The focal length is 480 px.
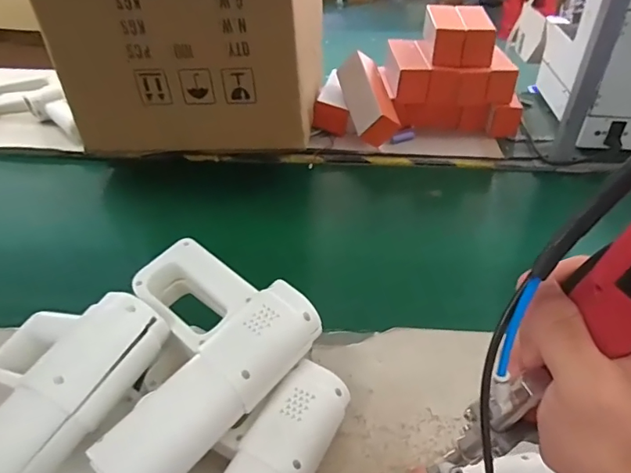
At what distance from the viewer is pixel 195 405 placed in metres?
0.403

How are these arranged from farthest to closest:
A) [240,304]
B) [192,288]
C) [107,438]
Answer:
1. [192,288]
2. [240,304]
3. [107,438]

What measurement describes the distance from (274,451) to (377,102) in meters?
0.647

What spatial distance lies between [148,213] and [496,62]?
2.312 feet

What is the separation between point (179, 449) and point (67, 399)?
0.302 ft

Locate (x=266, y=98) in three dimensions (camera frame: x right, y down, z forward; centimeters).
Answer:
(-7.5, -21.6, 77.2)

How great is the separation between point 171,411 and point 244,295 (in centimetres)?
12.5

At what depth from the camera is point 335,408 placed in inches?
17.13

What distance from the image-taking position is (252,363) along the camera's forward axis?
1.339 feet

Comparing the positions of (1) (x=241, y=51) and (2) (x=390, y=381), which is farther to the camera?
(1) (x=241, y=51)

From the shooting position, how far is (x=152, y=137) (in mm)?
816

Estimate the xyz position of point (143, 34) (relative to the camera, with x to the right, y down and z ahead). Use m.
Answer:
(-0.244, -0.289, 0.733)

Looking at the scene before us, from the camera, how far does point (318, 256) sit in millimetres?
962

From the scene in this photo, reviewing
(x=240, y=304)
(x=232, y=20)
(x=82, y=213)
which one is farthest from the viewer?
(x=82, y=213)

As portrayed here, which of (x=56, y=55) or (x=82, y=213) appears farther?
(x=82, y=213)

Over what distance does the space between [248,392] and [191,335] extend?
82 mm

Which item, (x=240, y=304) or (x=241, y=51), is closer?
(x=240, y=304)

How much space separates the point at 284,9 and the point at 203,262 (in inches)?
16.05

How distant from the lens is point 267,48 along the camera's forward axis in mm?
733

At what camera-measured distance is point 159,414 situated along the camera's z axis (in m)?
0.397

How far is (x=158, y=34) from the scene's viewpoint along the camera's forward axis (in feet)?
2.399

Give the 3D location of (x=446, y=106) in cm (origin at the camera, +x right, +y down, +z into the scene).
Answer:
(26.1, -25.7, 93.8)

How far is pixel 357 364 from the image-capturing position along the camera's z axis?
526 mm
